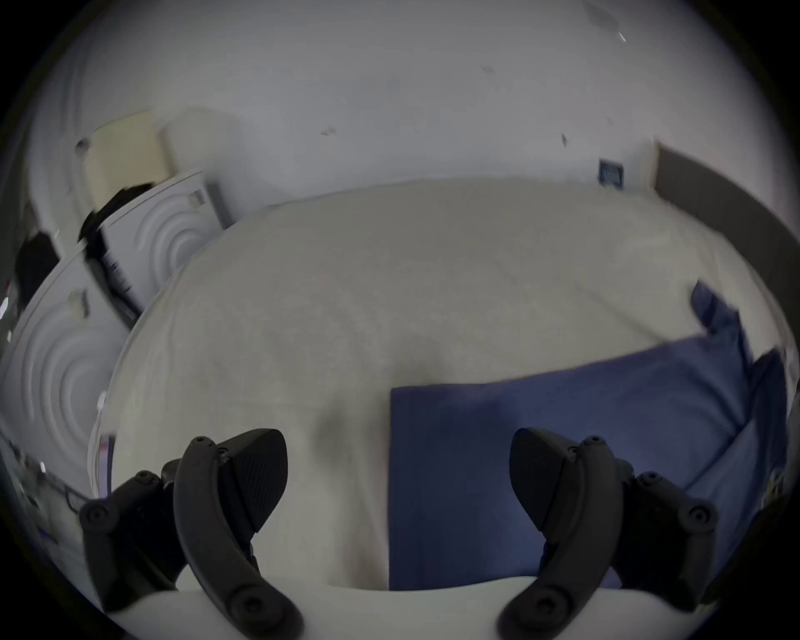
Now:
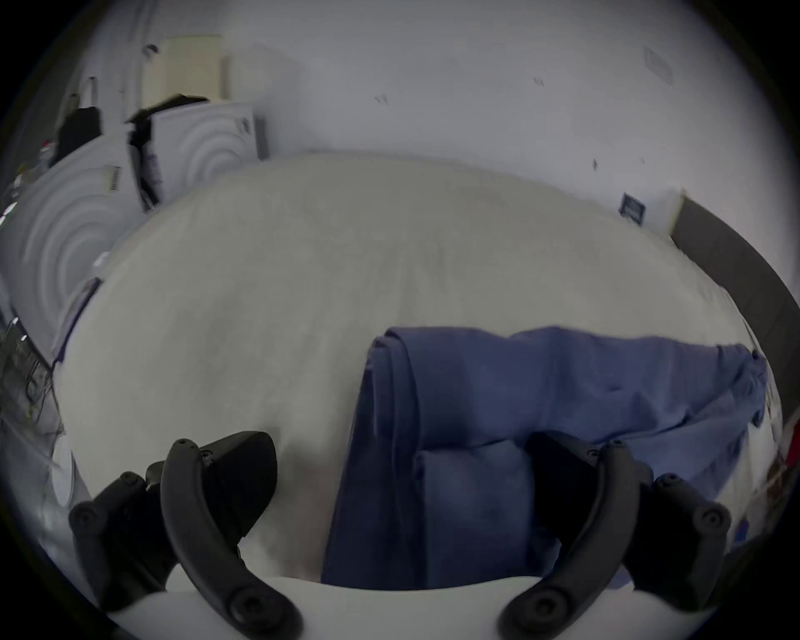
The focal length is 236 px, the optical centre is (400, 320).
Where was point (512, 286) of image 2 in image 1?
hidden
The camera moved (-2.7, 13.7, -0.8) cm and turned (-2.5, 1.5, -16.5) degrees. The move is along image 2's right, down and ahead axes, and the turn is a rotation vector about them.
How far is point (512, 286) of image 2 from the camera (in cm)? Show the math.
In image 1: hidden, so can't triangulate
Depth by eye ≈ 15.4 cm
